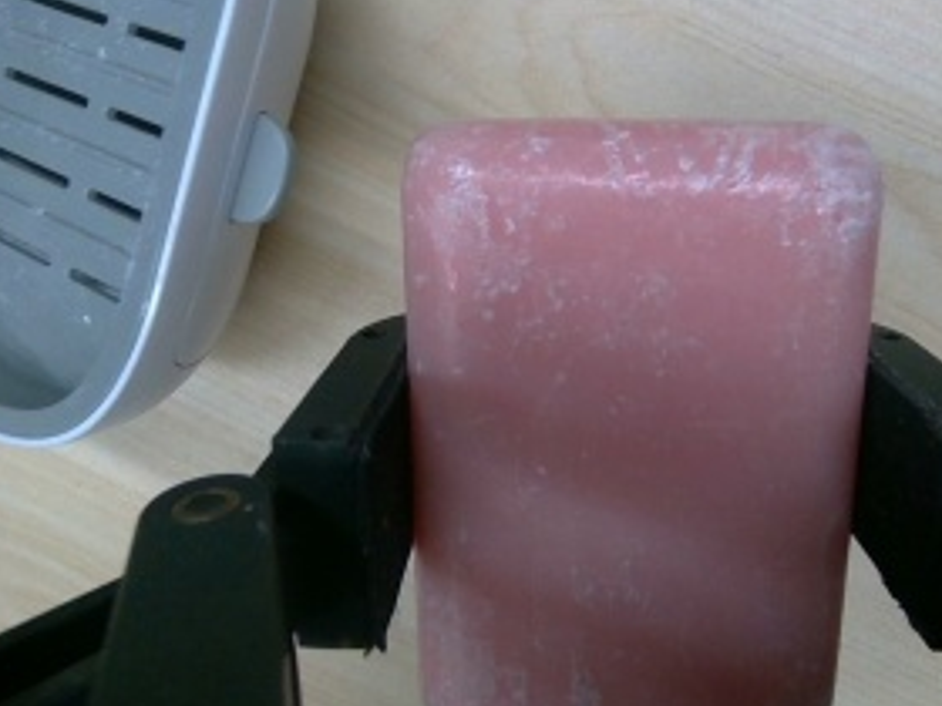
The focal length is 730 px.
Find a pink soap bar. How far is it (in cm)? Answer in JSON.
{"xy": [637, 257], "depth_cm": 7.5}
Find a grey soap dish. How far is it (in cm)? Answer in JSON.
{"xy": [99, 45], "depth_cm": 14.2}
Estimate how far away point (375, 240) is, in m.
0.174
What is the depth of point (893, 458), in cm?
8.1
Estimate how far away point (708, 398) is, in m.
0.078
